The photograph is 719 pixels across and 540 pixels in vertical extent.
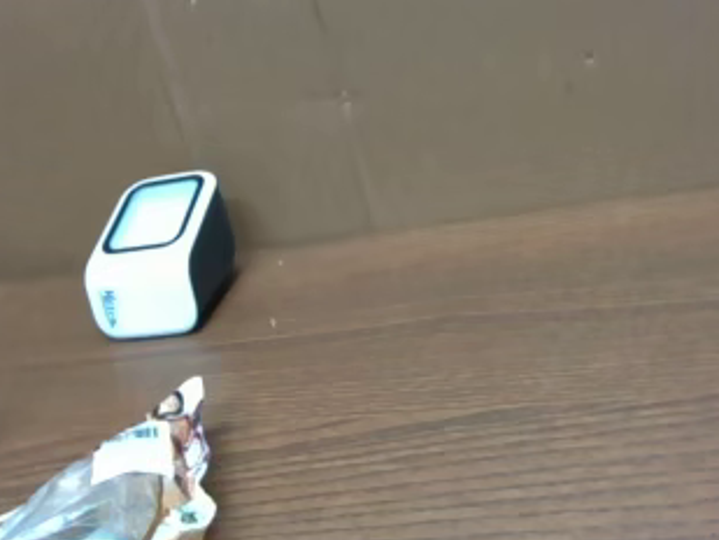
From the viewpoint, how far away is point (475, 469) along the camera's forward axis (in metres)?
0.373

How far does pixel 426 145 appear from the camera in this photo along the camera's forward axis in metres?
0.620

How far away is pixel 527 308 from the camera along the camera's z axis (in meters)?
0.497

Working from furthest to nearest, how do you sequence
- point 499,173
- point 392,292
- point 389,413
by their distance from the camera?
1. point 499,173
2. point 392,292
3. point 389,413

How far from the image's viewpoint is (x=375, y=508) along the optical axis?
1.195ft

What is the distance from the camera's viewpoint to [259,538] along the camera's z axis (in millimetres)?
365

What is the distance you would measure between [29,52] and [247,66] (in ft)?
0.665

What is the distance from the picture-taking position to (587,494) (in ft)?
1.117

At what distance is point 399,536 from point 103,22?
1.617 ft

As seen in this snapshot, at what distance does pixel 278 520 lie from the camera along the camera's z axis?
37.3 cm

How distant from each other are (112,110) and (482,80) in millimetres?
326

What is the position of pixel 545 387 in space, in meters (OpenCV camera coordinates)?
(0.103, 0.065, 0.417)

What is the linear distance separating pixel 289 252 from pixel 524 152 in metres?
0.221

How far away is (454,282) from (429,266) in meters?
0.038

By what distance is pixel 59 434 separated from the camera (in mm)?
493

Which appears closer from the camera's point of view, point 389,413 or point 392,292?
point 389,413

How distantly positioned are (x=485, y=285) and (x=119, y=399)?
26.5 centimetres

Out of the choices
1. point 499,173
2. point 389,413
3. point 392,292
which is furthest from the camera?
point 499,173

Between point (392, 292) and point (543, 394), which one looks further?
point (392, 292)

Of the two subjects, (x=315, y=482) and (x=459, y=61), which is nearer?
(x=315, y=482)

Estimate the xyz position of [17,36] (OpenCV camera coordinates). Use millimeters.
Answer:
(-298, -204, 653)

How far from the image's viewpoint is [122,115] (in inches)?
26.33

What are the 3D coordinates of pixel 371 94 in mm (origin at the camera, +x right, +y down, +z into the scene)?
(10, -142, 610)
